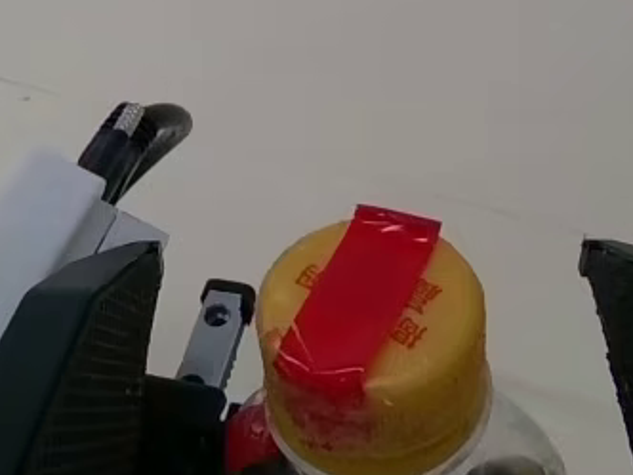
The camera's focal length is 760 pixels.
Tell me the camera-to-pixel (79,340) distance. 7.2 cm.
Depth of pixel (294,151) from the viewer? 39.5 cm.
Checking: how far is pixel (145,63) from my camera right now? 47.3 cm.
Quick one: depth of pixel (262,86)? 43.9 cm.
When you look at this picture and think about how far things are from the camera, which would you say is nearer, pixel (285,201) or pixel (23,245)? Pixel (23,245).
